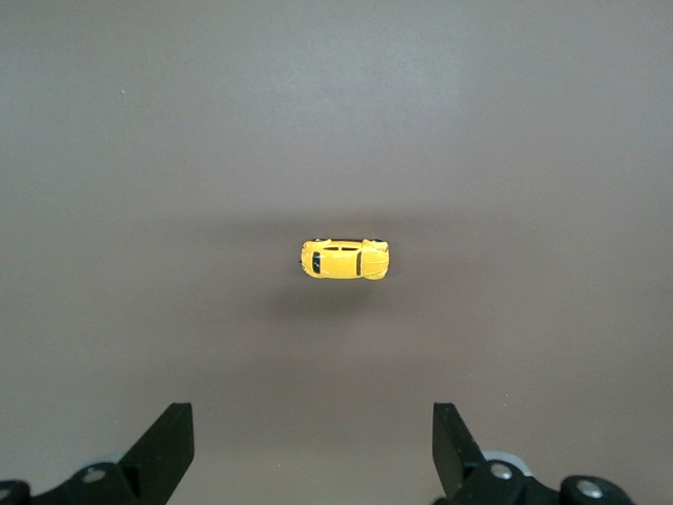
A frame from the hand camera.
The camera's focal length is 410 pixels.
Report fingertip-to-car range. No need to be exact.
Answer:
12 inches
